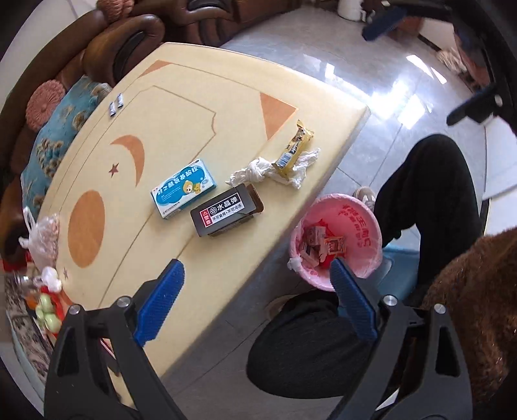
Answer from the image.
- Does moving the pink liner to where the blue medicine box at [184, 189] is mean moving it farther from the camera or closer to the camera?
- closer
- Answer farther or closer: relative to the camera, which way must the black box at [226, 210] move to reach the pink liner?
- farther
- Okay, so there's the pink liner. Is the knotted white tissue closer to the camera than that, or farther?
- closer
